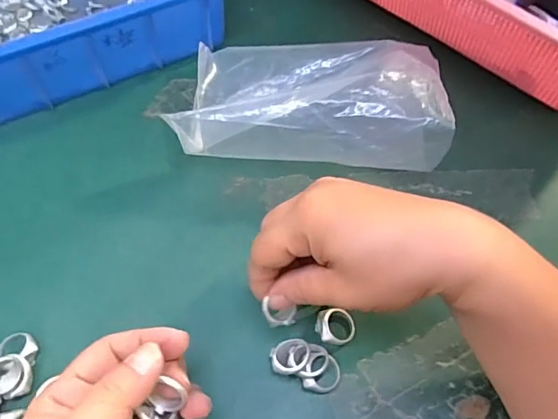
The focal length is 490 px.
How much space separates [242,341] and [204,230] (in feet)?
0.266

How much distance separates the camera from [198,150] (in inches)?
13.91

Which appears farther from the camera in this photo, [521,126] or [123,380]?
[521,126]

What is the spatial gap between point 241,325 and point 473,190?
0.644 feet

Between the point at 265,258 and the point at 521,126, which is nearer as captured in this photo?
the point at 265,258

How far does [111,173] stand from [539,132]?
1.136 ft

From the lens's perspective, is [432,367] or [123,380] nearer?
[123,380]

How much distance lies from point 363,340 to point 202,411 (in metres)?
0.114

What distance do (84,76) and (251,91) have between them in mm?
133

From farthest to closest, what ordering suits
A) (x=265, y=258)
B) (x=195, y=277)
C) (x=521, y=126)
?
(x=521, y=126) → (x=195, y=277) → (x=265, y=258)

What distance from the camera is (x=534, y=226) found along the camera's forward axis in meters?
0.348

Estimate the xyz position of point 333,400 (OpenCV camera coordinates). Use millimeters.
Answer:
(32, 112, 291)

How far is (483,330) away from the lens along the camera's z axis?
243 mm

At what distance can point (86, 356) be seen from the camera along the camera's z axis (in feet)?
0.790

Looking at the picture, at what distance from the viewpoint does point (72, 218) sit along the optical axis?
33.5 centimetres

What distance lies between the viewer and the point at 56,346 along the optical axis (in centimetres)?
29.6

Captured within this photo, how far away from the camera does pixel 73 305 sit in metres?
0.309

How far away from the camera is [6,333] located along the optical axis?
298mm

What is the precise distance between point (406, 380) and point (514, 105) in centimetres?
26.2

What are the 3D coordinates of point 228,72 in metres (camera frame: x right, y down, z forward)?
(-0.041, -0.110, 0.389)

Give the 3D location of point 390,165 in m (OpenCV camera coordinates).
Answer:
(0.081, -0.032, 0.356)

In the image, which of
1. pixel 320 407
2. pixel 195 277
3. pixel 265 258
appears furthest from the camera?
pixel 195 277

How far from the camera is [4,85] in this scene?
1.128 ft
